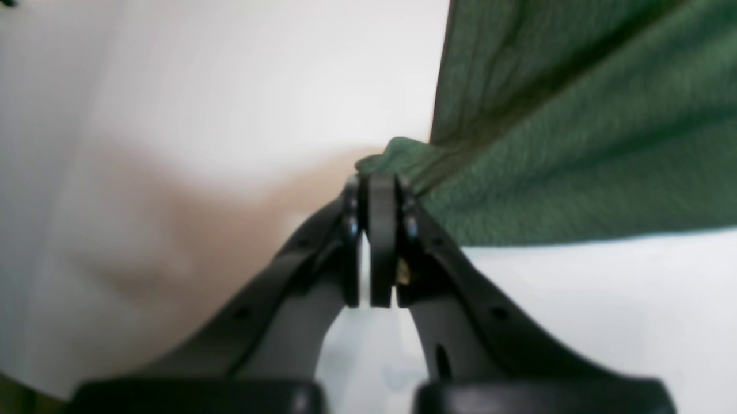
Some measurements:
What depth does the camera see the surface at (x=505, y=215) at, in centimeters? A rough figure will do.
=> 17 cm
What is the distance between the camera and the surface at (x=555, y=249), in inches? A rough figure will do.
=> 7 in
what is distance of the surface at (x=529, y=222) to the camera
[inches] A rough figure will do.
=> 7 in
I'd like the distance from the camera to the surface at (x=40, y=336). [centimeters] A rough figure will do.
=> 29 cm
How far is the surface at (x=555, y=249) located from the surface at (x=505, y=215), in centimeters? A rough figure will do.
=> 3 cm
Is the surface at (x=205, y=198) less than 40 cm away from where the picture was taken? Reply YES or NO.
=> YES
